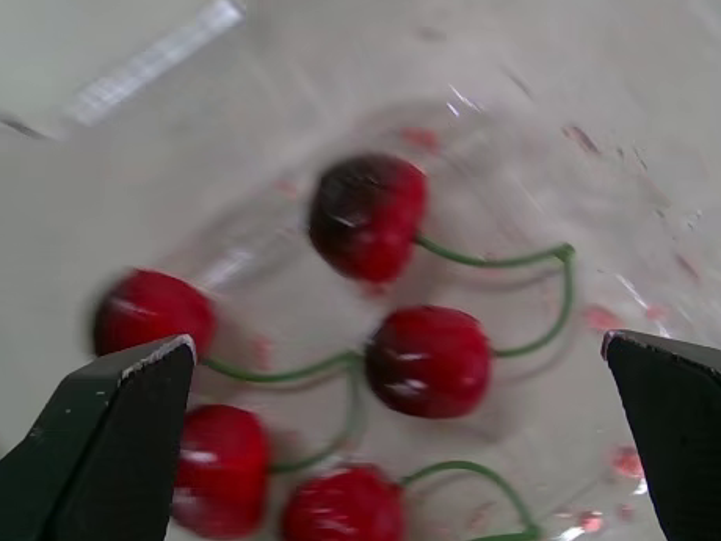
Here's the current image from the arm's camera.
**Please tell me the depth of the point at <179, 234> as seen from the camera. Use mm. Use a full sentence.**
In camera coordinates, the point at <179, 234> has a depth of 180 mm.

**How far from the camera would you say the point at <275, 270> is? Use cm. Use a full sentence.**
The point at <275, 270> has a depth from the camera of 17.7 cm.

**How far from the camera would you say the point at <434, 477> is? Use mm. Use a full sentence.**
The distance between the lens and the point at <434, 477> is 160 mm.

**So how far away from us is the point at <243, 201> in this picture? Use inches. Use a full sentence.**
The distance from the camera to the point at <243, 201> is 7.1 in.

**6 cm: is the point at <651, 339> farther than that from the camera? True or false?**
True.

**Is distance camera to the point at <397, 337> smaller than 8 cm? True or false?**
False.

